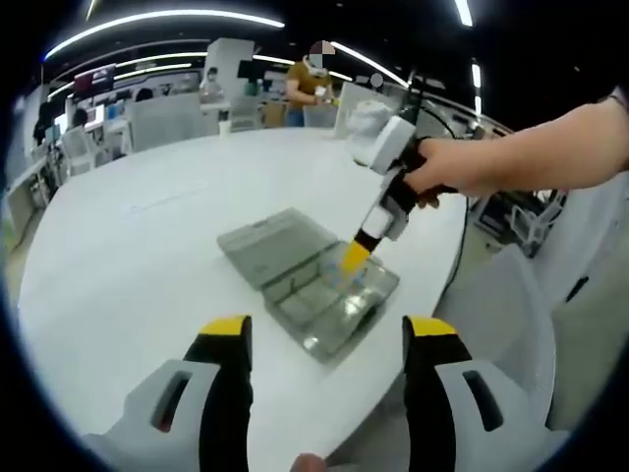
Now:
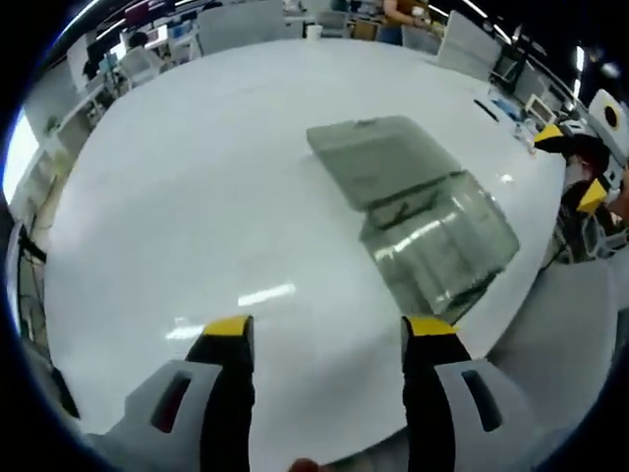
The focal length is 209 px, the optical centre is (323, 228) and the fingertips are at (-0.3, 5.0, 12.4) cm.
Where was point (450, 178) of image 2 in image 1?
[326, 250]
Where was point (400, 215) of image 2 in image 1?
[293, 287]
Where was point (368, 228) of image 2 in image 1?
[268, 302]
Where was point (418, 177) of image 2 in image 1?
[302, 256]
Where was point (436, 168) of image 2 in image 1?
[316, 245]
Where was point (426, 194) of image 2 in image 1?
[312, 266]
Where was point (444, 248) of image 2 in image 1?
[333, 302]
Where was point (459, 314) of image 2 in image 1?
[349, 351]
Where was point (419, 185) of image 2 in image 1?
[300, 262]
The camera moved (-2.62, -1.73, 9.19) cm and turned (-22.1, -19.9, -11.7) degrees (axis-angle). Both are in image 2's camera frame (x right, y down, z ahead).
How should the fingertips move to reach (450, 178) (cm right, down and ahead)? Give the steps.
In image 1: (326, 250)
Lens distortion: too large to triangulate
Depth ≈ 20.3 cm
Right of the camera ≈ 14.5 cm
Down from the camera ≈ -5.7 cm
Offset = (right, down, depth) - fingertips = (14.5, -5.7, 20.3) - (-0.3, 5.0, 12.4) = (14.8, -10.7, 7.9) cm
Between the fingers? no
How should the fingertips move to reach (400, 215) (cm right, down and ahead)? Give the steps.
In image 1: (293, 287)
Lens distortion: too large to triangulate
Depth ≈ 20.5 cm
Right of the camera ≈ 7.9 cm
Down from the camera ≈ -1.3 cm
Offset = (right, down, depth) - fingertips = (7.9, -1.3, 20.5) - (-0.3, 5.0, 12.4) = (8.2, -6.3, 8.1) cm
Between the fingers? no
